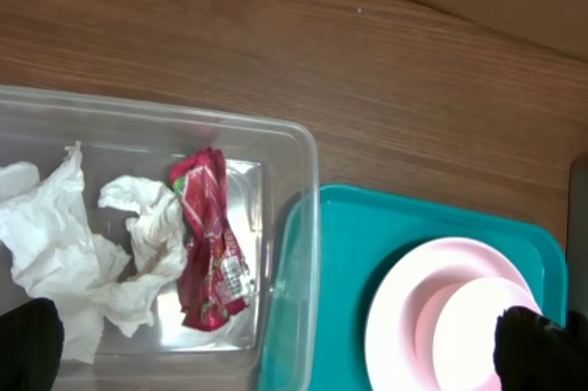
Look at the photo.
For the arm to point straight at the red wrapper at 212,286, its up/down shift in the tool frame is 161 mm down.
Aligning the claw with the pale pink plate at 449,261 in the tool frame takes 158 mm right and 199 mm down.
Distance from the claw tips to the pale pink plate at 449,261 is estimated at 374 mm.
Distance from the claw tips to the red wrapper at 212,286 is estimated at 259 mm.
